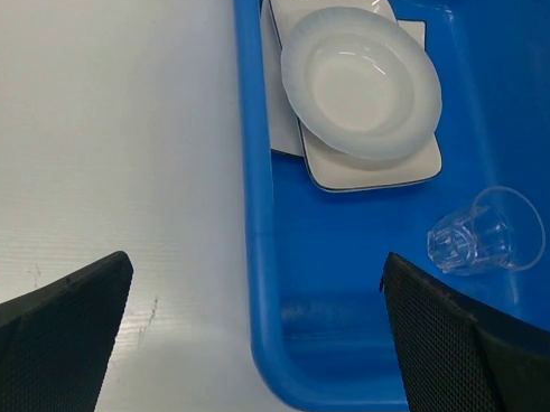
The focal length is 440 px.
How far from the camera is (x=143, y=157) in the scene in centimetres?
44.3

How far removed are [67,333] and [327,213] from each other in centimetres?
38.5

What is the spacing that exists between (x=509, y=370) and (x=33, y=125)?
0.46 m

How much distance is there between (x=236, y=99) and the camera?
489 millimetres

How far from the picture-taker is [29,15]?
0.46 metres

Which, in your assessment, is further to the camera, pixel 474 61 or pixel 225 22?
pixel 474 61

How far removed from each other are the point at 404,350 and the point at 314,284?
1.064 ft

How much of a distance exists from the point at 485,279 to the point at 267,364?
1.091 ft

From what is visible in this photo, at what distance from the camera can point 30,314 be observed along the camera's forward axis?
0.294ft

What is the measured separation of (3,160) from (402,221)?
1.349 feet

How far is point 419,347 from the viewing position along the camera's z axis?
0.11 m

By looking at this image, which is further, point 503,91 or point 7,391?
point 503,91

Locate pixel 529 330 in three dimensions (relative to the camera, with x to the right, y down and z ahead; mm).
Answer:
(49, 24, 84)

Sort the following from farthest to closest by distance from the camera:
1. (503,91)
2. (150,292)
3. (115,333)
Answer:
1. (503,91)
2. (150,292)
3. (115,333)

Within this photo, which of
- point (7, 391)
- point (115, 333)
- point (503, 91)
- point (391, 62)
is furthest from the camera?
point (503, 91)

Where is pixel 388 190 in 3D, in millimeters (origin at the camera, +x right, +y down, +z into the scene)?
(128, -17, 501)

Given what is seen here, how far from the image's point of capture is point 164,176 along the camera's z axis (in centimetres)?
44.2

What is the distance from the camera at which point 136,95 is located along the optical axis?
46.1 centimetres

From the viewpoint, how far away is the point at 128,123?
0.45 metres

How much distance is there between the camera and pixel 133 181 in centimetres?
43.3

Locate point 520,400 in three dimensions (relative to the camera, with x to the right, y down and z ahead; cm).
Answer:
(3.7, 3.0, 6.6)

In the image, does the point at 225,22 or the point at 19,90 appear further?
the point at 225,22

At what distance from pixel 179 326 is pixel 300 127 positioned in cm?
22.4
